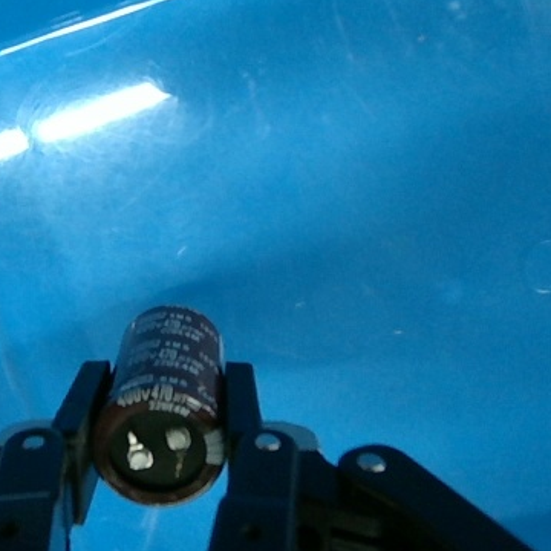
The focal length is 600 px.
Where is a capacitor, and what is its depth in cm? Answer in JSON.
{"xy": [163, 384], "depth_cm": 12.1}
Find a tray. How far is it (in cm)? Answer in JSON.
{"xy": [398, 124], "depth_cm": 16.9}
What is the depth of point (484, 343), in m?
0.179
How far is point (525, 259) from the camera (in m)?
0.173
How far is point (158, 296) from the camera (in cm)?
18.6
